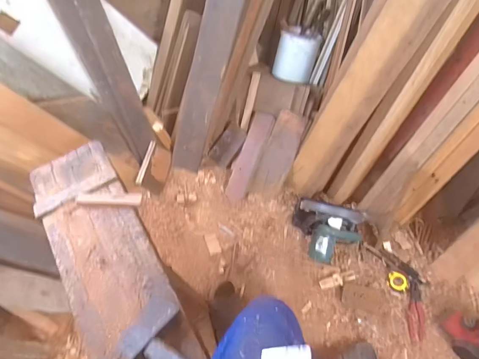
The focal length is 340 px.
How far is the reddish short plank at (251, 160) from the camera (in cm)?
140.4
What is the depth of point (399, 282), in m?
1.21
